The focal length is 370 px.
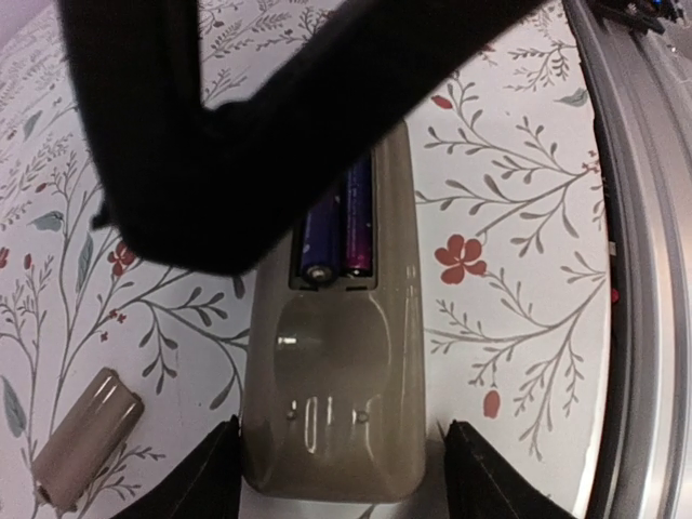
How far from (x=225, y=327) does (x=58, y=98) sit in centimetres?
23.8

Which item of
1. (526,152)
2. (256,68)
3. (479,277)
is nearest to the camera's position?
(479,277)

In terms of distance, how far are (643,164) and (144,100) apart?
0.196 metres

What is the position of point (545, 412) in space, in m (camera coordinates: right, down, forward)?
(0.063, 0.049, 0.096)

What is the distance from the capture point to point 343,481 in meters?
0.076

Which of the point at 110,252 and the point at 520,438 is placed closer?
the point at 520,438

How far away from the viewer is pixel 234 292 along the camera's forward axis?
0.123 metres

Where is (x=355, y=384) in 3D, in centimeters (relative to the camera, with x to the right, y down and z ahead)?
(0.3, 3.1, 8.5)

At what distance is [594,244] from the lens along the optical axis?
119 mm

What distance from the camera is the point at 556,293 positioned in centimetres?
11.2

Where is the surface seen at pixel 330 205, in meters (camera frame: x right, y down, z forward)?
(-0.004, -0.014, 0.108)

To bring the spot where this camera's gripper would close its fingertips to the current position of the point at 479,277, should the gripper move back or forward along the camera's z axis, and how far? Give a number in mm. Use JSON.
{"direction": "forward", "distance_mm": 24}

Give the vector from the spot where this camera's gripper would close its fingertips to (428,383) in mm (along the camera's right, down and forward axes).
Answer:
(25, -13, 10)

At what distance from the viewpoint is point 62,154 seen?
17.0 centimetres

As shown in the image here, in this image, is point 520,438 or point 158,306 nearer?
point 520,438

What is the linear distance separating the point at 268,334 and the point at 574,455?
0.101 metres

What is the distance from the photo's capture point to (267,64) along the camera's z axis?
0.180m

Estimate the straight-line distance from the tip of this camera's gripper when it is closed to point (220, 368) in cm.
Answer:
4.6

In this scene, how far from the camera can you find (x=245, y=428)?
0.086 m

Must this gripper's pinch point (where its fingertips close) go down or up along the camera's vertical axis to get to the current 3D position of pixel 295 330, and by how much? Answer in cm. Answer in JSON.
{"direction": "up", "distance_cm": 3.3}

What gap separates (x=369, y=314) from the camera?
0.093 metres

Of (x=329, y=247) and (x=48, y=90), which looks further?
(x=48, y=90)

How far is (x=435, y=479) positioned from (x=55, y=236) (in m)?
0.190

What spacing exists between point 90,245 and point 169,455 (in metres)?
0.097

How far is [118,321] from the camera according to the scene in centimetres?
12.1

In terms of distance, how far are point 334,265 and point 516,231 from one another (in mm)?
72

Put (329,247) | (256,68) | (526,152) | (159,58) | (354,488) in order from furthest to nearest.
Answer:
1. (256,68)
2. (526,152)
3. (329,247)
4. (354,488)
5. (159,58)
